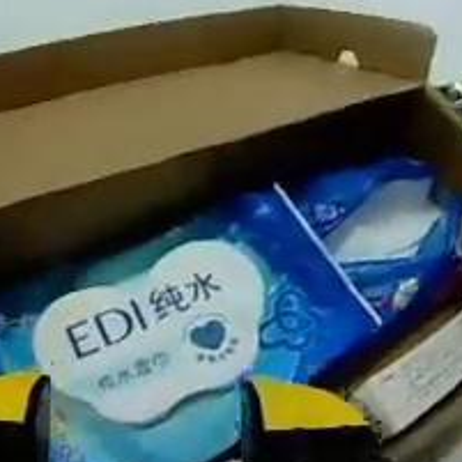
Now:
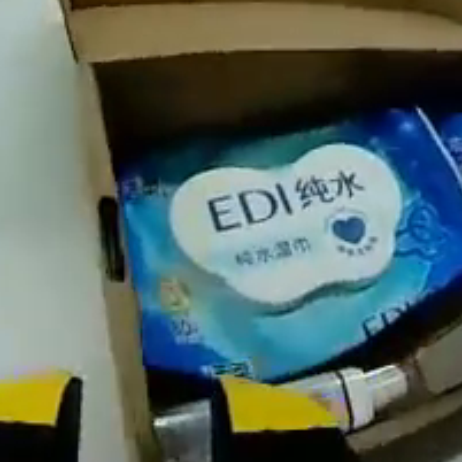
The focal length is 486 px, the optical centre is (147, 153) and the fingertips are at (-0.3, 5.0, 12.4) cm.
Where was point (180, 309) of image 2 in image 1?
[56, 435]
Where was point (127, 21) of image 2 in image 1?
out of view
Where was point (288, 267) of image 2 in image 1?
[149, 385]
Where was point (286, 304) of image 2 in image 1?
[153, 418]
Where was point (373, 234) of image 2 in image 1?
[234, 335]
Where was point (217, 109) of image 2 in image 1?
[68, 228]
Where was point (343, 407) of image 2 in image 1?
out of view
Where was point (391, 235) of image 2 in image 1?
[255, 331]
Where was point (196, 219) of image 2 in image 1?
[58, 347]
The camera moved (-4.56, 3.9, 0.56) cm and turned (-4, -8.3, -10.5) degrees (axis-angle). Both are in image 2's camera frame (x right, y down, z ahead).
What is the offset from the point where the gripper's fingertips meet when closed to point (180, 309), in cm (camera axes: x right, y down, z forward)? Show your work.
Match in image 1: (56, 435)
Lens distortion: too large to triangulate
Estimated depth ≈ 18.5 cm
Right of the camera ≈ 1.3 cm
Down from the camera ≈ 6.1 cm
From the fingertips = (right, down, depth) − fingertips = (1.3, 6.1, 18.5) − (-0.3, 5.0, 12.4) = (1.6, 1.1, 6.1) cm
Between the fingers? no
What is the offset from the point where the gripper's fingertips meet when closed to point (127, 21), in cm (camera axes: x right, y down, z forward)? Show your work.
Match in image 1: out of view, so can't triangulate
Estimated depth ≈ 27.4 cm
Right of the camera ≈ -1.2 cm
Down from the camera ≈ -7.6 cm
From the fingertips = (right, down, depth) − fingertips = (-1.2, -7.6, 27.4) − (-0.3, 5.0, 12.4) = (-0.9, -12.6, 15.0) cm
Between the fingers? no
